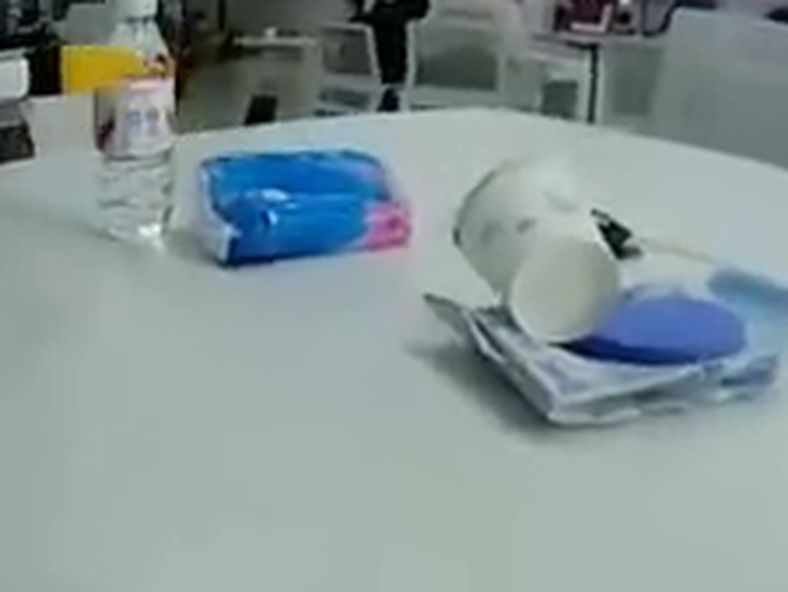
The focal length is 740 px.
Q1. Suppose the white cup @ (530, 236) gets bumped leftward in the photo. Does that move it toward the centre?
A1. Yes.

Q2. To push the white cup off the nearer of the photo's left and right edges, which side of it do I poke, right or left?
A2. Left.

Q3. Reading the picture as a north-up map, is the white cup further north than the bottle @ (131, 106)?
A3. No.

